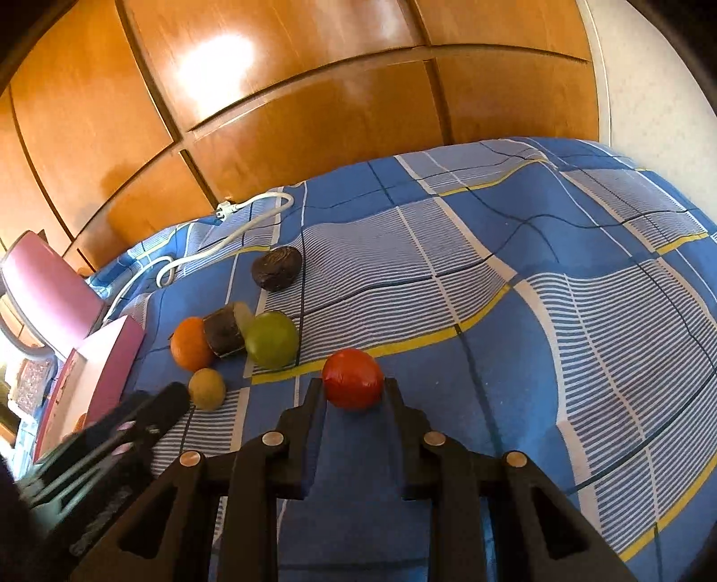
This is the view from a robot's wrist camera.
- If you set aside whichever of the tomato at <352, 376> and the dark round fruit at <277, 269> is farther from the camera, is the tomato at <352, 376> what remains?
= yes
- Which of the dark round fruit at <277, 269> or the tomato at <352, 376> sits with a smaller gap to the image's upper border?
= the dark round fruit
